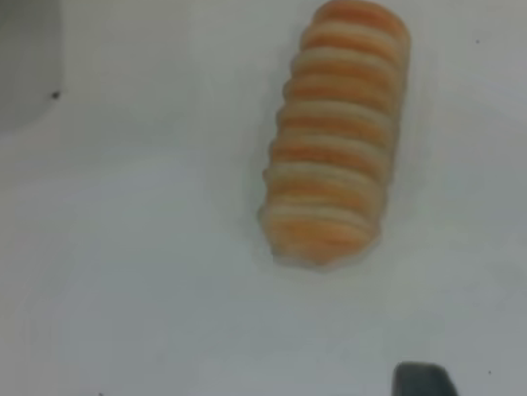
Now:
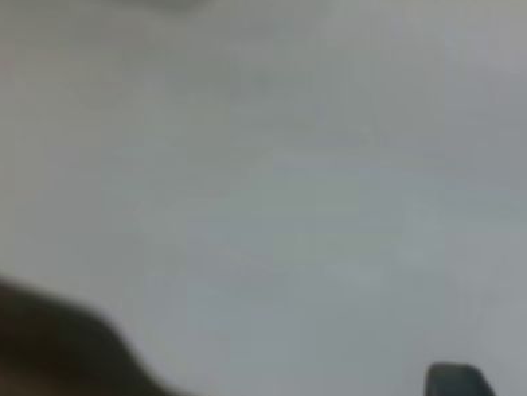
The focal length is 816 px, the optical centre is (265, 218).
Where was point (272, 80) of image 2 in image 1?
[211, 284]
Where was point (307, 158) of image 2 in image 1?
[257, 369]
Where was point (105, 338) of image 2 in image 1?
out of view
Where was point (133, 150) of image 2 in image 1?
[67, 382]
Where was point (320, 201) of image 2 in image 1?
out of view
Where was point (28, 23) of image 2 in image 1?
out of view
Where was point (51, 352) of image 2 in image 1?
out of view
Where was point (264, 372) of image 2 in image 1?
out of view
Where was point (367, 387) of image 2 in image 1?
out of view
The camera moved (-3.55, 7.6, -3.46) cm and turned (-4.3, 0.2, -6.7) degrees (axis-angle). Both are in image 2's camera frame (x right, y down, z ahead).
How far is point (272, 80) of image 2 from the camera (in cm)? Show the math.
Match in image 1: (211, 284)
Lens distortion: small
Corrected for the turn = (211, 284) rotated by (4.3, -0.2, 6.7) degrees = (205, 216)
Disparity in y = 216 - 80 = 136 px
Pixels from centre = 216 - 218 = -2 px
Depth = (focal length * move down - pixels from centre * move ahead) / disparity = (816 * 7.6 - (-2) * (-3.46)) / 136 = (6201.6 - 6.92) / 136 = 6194.68 / 136 = 45.5 cm
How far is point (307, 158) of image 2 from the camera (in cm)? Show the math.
Match in image 1: (257, 369)
Lens distortion: small
Corrected for the turn = (257, 369) rotated by (4.3, -0.2, 6.7) degrees = (240, 304)
Disparity in y = 304 - 158 = 146 px
Pixels from centre = 304 - 218 = 86 px
Depth = (focal length * move down - pixels from centre * move ahead) / disparity = (816 * 7.6 - 86 * (-3.46)) / 146 = (6201.6 - (-297.56)) / 146 = 6499.16 / 146 = 44.5 cm
